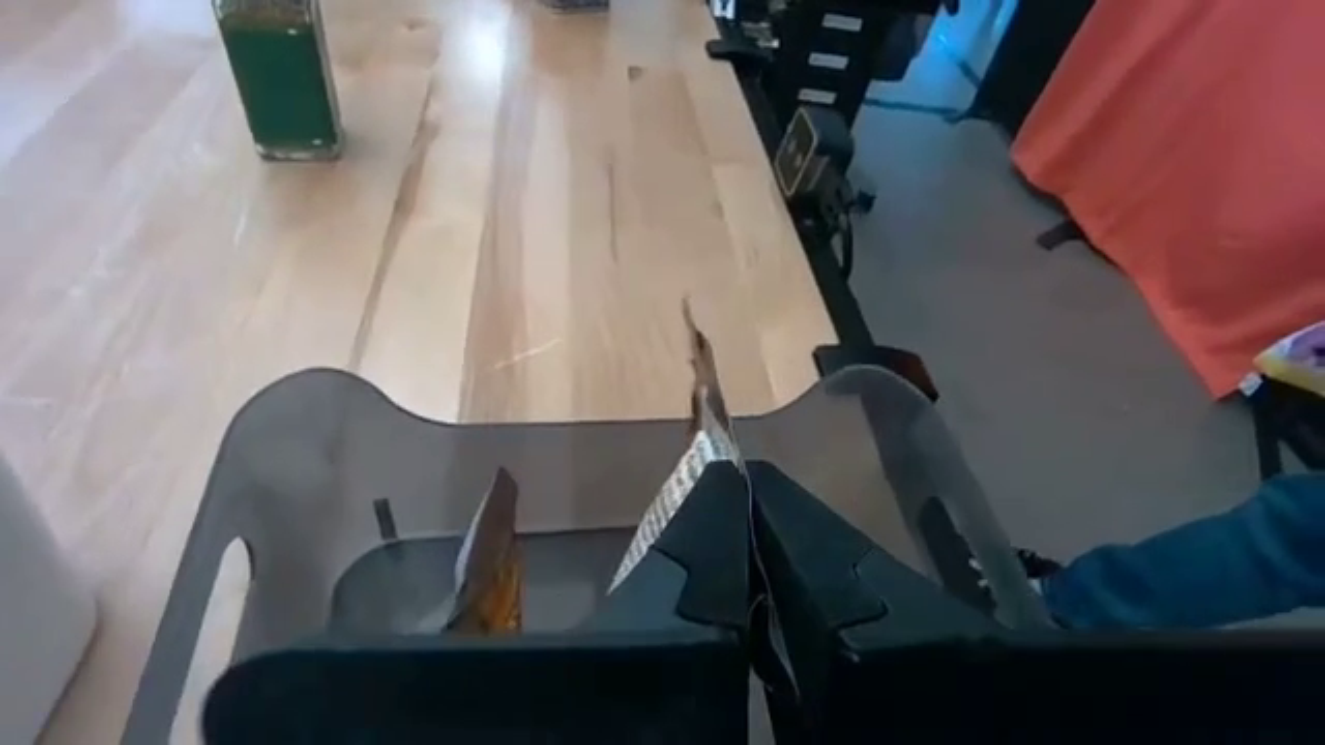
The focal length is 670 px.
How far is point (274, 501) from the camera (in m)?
0.233
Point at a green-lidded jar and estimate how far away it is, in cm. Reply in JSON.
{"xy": [274, 38], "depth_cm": 32.6}
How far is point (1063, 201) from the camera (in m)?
2.233
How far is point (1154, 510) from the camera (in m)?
1.365
